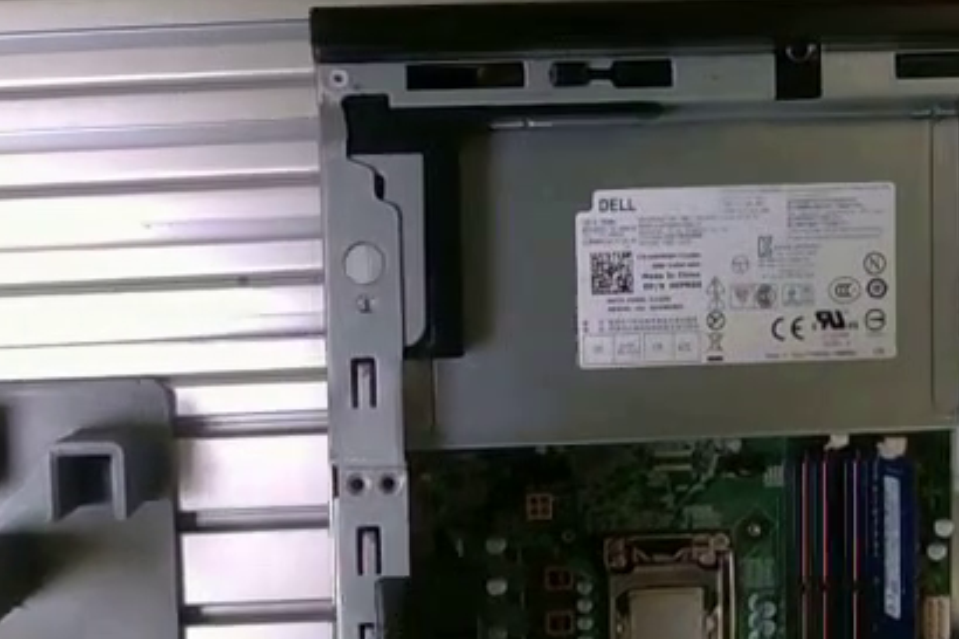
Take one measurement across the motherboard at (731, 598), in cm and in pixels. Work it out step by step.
Physical size ≈ 19.5 cm
Edges: (454, 598), (948, 598)
Apparent size = 948 - 454 = 494 px
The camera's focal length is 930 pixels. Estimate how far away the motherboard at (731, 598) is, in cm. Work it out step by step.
Depth = focal length × physical size / apparent size = 930 × 19.5 / 494 = 36.7 cm
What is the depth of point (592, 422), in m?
0.22
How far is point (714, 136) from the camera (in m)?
0.22
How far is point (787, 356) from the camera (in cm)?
22.3
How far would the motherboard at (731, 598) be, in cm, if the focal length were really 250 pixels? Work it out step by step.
Depth = focal length × physical size / apparent size = 250 × 19.5 / 494 = 9.9 cm
